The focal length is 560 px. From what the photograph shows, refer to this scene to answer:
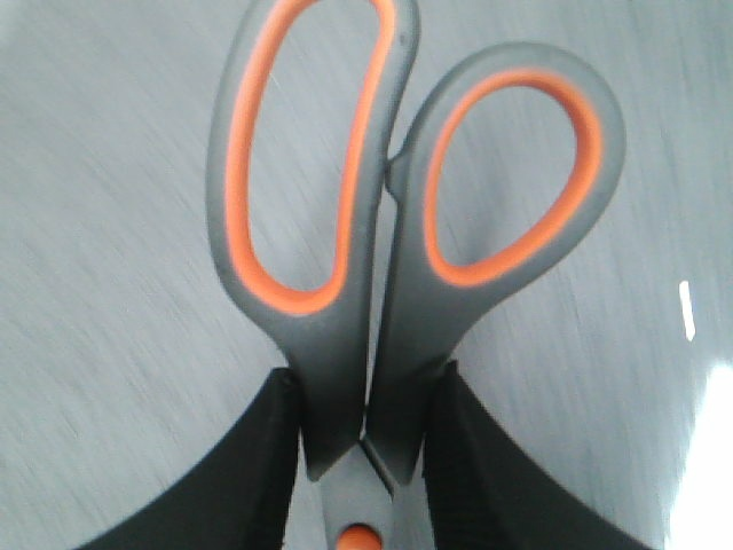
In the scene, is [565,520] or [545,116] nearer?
[565,520]

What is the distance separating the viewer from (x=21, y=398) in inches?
12.12

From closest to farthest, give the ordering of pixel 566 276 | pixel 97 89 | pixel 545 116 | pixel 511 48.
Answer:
pixel 511 48
pixel 566 276
pixel 545 116
pixel 97 89

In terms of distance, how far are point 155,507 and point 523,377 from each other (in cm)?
18.5

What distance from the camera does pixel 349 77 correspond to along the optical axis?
0.965 ft

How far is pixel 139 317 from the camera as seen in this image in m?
0.298

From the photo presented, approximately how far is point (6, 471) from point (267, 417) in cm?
28.5

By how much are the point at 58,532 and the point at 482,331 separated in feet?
0.751

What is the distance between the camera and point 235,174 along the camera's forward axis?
9.6 cm

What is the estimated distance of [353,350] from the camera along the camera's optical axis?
0.105 meters

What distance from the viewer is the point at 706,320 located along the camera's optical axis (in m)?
0.215

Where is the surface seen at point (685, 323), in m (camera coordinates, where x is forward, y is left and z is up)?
(0.217, -0.121, -0.027)

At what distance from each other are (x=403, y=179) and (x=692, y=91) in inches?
7.91

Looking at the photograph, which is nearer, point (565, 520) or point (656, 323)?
point (565, 520)

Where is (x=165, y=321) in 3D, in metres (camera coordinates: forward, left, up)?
(0.292, 0.104, -0.036)

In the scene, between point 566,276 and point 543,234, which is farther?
point 566,276

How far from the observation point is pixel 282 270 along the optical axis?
11.00 inches

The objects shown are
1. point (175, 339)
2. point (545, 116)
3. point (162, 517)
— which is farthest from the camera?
point (175, 339)

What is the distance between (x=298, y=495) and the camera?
0.818 feet

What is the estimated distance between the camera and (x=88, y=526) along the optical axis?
0.903ft

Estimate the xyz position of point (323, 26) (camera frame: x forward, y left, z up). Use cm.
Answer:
(30.5, 2.3, 12.1)

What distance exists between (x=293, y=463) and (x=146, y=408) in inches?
8.25

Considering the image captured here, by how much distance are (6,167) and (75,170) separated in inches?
2.19
